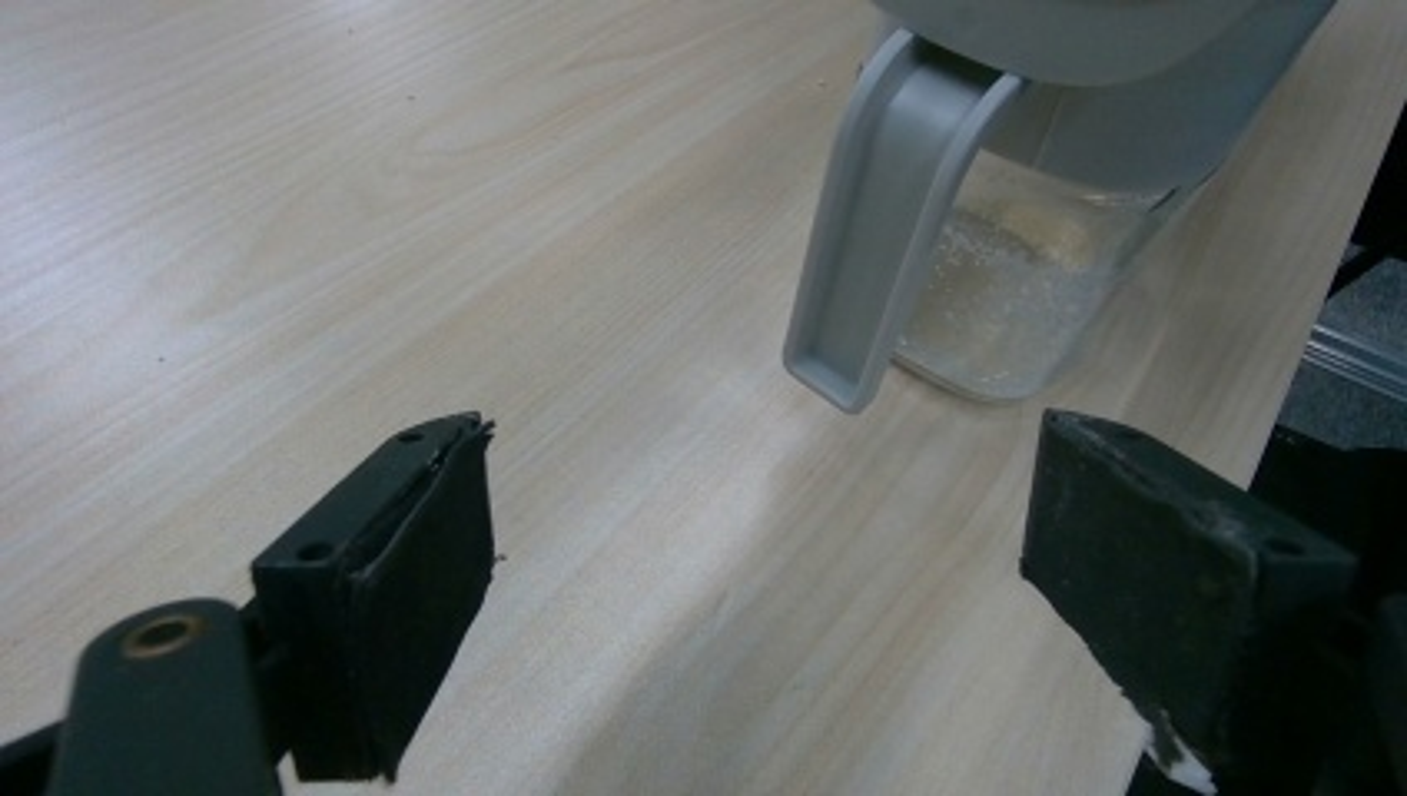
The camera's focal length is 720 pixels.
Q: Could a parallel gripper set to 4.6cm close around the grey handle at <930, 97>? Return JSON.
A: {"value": true}
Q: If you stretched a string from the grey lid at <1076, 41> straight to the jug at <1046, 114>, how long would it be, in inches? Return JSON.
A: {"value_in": 1.0}
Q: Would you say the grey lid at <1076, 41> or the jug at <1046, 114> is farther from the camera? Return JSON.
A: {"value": "jug"}
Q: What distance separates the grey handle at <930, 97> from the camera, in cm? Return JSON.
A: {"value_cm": 11.6}
